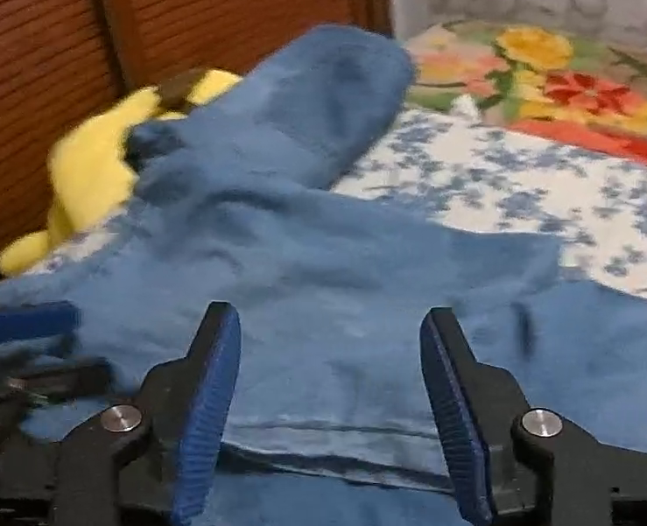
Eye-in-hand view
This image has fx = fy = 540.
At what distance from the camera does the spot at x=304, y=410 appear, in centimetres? Roughly 25.5cm.
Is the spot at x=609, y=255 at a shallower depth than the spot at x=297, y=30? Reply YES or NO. YES.
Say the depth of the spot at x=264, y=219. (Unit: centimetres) Roughly 32.3cm.
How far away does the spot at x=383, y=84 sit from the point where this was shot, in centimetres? Roughly 48.2cm.
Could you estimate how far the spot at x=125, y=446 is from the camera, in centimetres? Roughly 7.6cm.
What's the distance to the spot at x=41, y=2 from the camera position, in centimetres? Roughly 72.3cm.
